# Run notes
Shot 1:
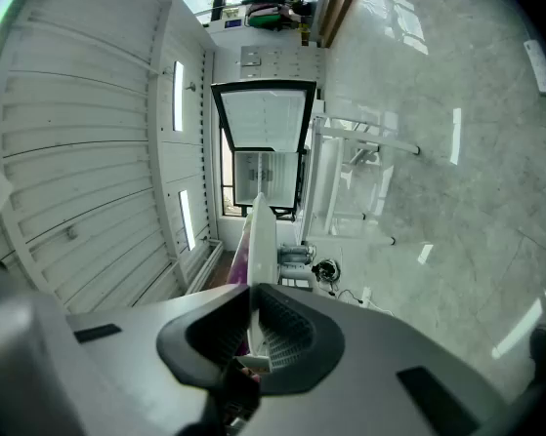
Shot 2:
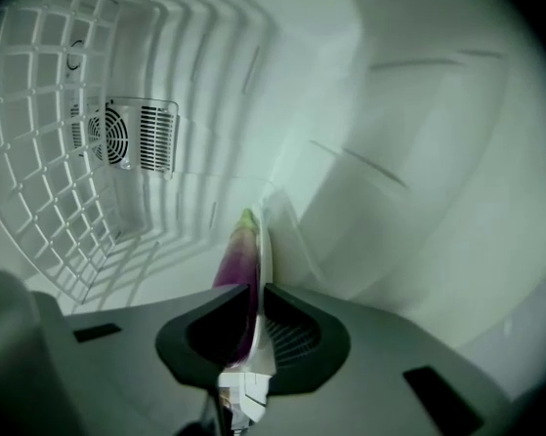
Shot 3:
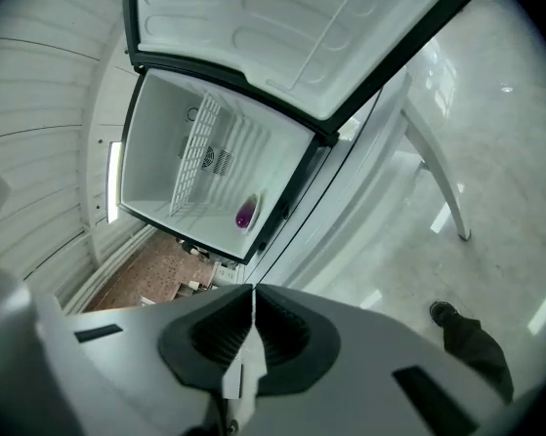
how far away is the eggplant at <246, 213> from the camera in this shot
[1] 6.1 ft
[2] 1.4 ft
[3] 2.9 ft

2

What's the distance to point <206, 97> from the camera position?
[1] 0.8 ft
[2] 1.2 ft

1

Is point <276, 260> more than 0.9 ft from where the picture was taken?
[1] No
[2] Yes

2

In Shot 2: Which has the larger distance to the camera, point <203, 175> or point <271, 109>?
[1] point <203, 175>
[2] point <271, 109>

1

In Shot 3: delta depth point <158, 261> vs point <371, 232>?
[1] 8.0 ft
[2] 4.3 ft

1

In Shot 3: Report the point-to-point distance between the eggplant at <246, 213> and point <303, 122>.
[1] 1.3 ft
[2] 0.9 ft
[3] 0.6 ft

2

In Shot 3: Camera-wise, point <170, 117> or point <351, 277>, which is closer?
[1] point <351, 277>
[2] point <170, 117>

1

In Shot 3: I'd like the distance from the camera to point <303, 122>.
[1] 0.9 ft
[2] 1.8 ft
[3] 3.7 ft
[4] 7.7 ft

1

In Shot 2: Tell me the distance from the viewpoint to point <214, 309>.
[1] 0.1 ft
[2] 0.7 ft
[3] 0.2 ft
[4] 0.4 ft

3

